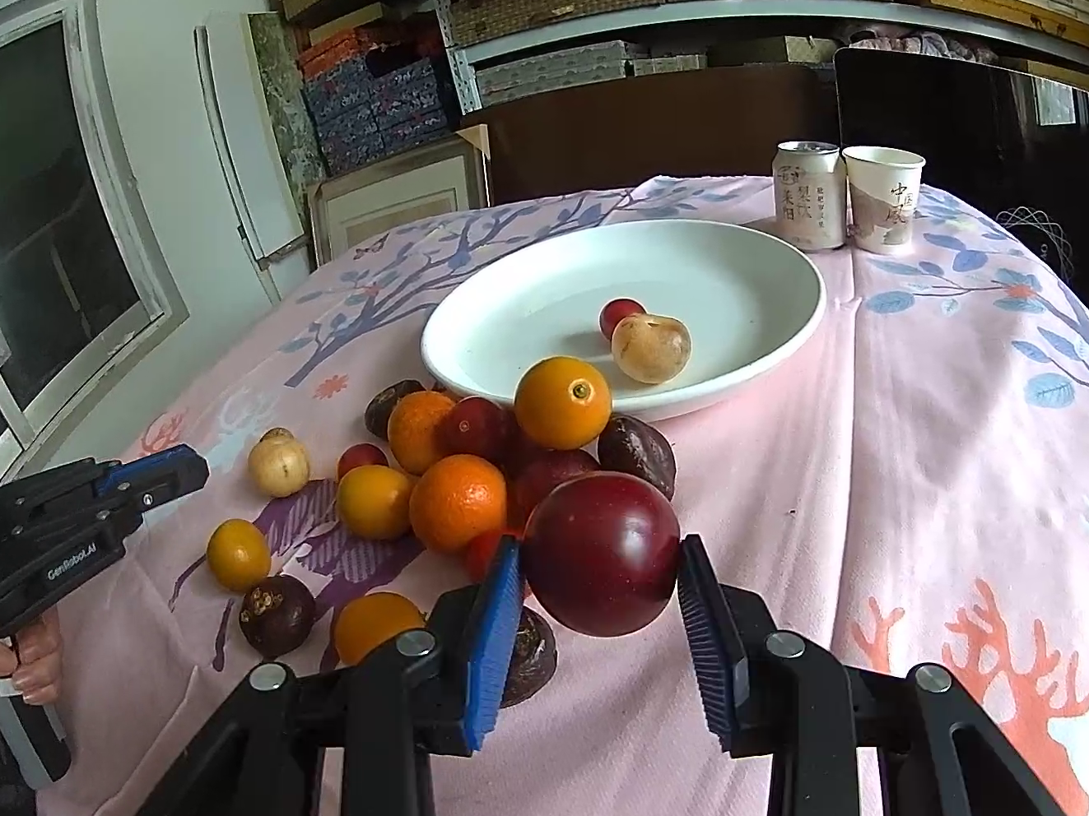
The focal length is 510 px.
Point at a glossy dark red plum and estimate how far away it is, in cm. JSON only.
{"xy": [601, 541], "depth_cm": 11.2}
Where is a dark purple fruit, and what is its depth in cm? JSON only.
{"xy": [276, 615], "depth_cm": 17.3}
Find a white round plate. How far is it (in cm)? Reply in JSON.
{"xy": [747, 296], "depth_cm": 33.0}
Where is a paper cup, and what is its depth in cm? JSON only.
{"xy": [880, 177], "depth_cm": 31.8}
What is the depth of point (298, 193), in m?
1.300
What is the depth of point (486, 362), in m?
0.315
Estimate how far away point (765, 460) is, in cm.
22.2
